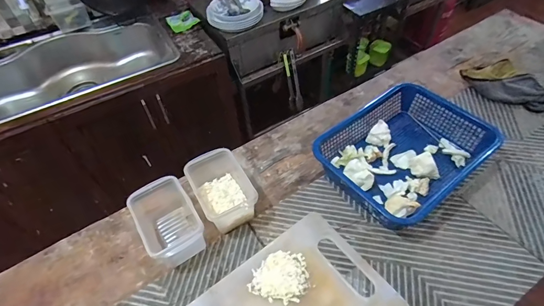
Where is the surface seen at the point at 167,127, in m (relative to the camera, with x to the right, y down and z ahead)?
(-0.432, -0.105, 1.359)

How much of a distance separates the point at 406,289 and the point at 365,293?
74 millimetres

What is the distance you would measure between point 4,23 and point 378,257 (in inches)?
65.22

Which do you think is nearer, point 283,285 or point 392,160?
point 283,285

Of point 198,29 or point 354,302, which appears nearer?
point 354,302

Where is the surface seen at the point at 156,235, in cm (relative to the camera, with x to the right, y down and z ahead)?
(-24.1, 17.3, 68.7)

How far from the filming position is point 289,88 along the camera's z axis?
1468 mm

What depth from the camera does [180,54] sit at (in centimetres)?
124.7

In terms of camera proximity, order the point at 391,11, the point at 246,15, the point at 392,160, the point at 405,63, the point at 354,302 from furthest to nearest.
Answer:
the point at 391,11 > the point at 246,15 > the point at 405,63 > the point at 392,160 > the point at 354,302

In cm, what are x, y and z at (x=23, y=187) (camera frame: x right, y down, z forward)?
(-94.6, 13.3, 124.8)

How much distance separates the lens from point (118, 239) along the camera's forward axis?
69.5 cm

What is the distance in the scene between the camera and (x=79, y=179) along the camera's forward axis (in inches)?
53.25

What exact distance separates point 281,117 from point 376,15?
0.839 metres

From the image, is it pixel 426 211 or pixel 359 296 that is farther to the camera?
pixel 426 211

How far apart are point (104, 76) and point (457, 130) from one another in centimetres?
148.0

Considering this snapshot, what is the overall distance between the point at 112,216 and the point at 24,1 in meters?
1.108

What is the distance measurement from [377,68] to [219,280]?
4.698 feet

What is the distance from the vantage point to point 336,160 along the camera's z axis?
74.7 cm

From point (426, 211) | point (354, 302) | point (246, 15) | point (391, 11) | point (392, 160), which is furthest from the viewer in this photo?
point (391, 11)

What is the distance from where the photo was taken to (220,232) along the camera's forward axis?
0.679 m

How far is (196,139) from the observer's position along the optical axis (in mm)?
1462

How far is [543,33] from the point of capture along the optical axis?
99.4 centimetres

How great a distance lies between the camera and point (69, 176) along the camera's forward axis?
4.375ft
